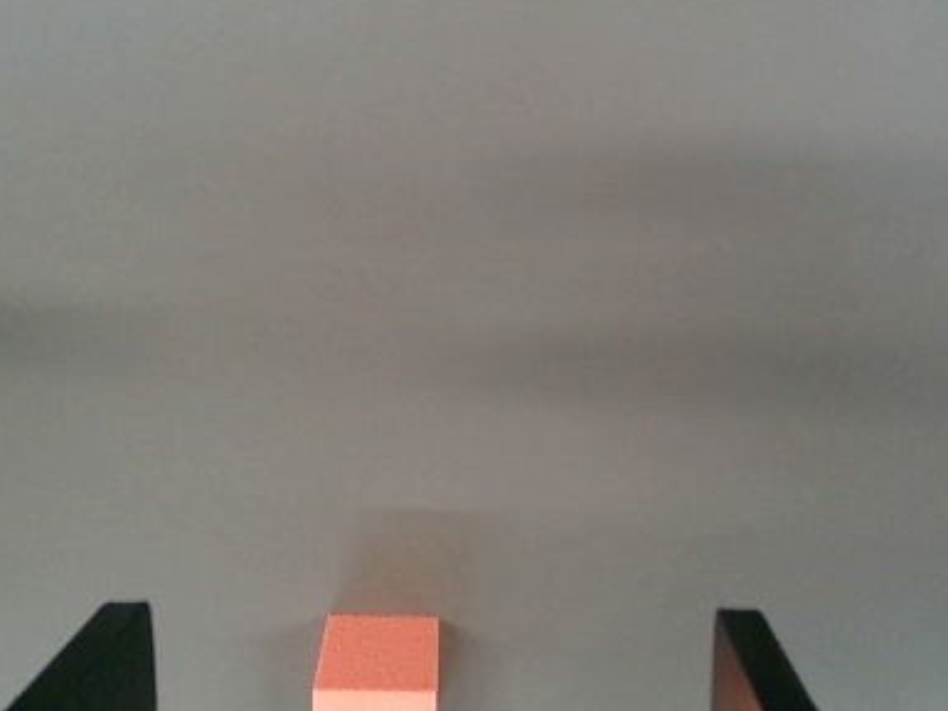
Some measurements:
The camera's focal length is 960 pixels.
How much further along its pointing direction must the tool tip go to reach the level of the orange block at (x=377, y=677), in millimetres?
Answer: 284 millimetres.
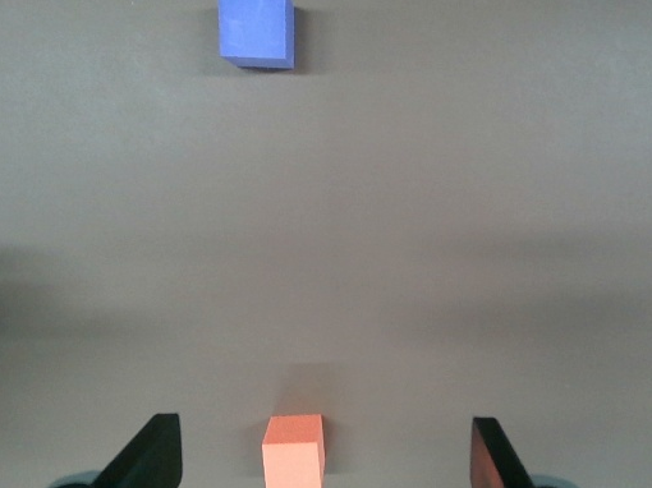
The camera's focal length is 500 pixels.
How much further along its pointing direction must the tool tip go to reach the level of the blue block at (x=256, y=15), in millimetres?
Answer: 300 millimetres.
